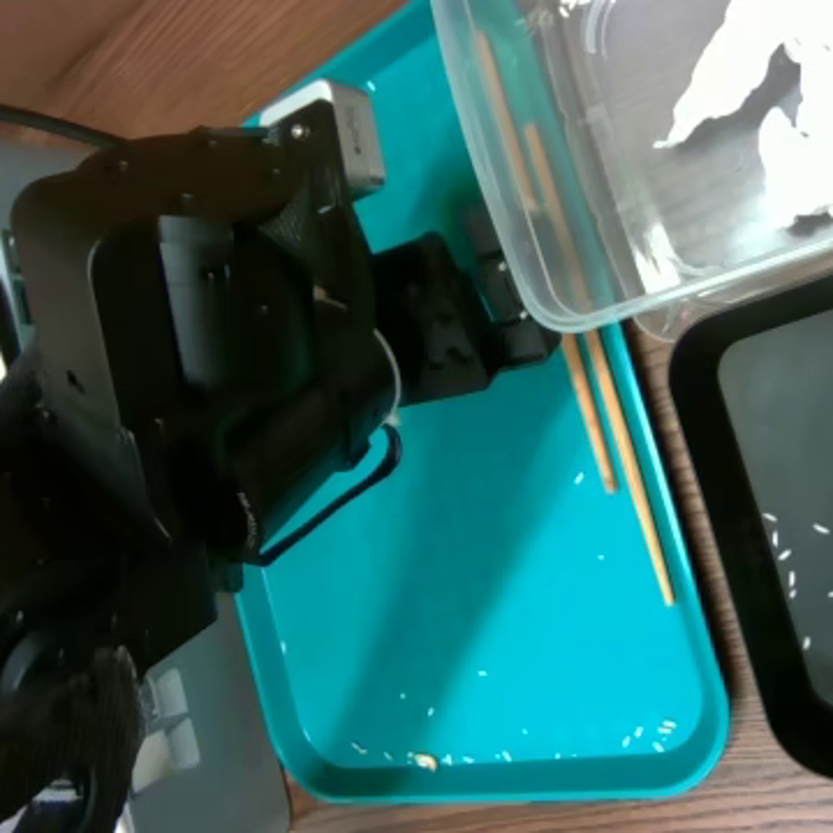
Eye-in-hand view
| camera range to the teal tray seen at (x=468, y=637) (centimetres) | 41.4 |
| sideways move to the teal tray seen at (x=468, y=637) (centimetres) | left by 1.7 |
